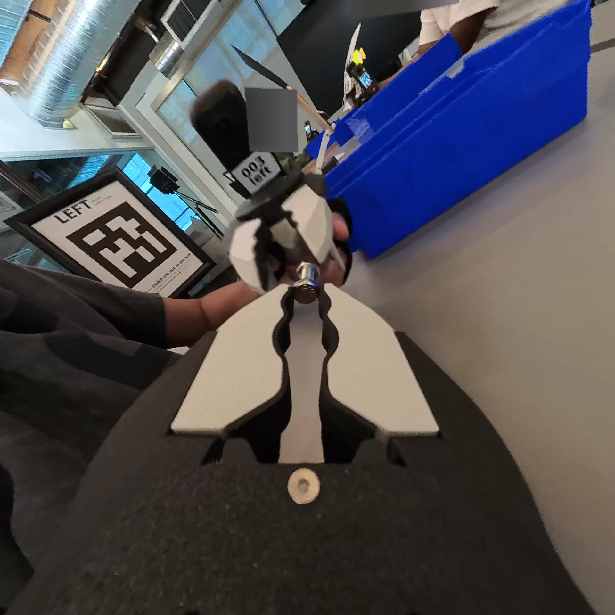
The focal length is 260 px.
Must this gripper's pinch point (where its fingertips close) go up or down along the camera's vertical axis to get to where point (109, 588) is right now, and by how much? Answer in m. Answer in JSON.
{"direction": "down", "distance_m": 0.051}

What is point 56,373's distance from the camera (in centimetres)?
24.5

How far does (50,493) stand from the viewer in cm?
19.4

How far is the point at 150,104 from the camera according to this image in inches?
160.38

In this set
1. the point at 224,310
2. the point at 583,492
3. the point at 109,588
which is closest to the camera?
the point at 109,588

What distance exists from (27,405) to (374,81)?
1291mm

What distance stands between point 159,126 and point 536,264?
568.5 cm

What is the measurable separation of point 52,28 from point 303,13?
239.5cm

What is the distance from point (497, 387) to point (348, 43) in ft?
13.539

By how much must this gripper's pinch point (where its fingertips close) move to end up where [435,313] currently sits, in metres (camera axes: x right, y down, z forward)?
(0.112, 0.014, 0.081)

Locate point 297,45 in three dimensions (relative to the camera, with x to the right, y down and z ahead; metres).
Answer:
(-0.111, -2.990, 2.943)

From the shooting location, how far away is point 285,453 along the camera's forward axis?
0.727ft

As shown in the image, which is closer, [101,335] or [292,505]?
[292,505]

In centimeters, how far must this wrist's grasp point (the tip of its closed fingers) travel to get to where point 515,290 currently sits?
16.2

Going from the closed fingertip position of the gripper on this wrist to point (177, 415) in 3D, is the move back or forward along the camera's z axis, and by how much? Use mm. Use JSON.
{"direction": "back", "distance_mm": 78}

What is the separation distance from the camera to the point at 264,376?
0.077m

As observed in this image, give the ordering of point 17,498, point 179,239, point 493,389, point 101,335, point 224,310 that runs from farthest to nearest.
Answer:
point 179,239 → point 224,310 → point 101,335 → point 17,498 → point 493,389

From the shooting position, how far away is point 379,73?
3.032m

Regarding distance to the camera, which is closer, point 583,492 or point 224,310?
point 583,492

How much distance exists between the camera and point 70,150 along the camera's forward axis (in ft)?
9.219

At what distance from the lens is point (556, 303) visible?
0.545 feet

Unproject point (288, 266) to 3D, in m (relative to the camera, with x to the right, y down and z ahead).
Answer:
(-0.017, -0.038, 0.240)

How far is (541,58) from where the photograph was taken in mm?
242

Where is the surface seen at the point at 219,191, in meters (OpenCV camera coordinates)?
(-1.669, -2.190, 4.880)

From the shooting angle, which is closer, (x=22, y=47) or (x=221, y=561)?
(x=221, y=561)

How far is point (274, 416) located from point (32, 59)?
4195 mm

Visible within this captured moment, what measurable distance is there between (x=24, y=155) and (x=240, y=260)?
3640 millimetres
